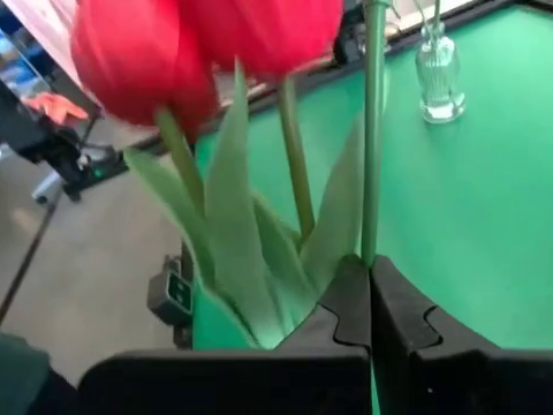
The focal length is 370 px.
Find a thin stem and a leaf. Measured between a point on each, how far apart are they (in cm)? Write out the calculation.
Thin stem: at (373, 76), depth ~ 9.7 cm
Leaf: at (330, 243), depth ~ 11.6 cm
Difference across the image ~ 4.7 cm
Depth difference = 11.6 - 9.7 = 1.9 cm
Total distance = sqrt(difference across the image**2 + depth difference**2) = sqrt(4.7**2 + 1.9**2) = 5.1 cm
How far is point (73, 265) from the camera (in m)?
2.12
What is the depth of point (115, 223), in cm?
231.1
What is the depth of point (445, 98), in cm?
52.7
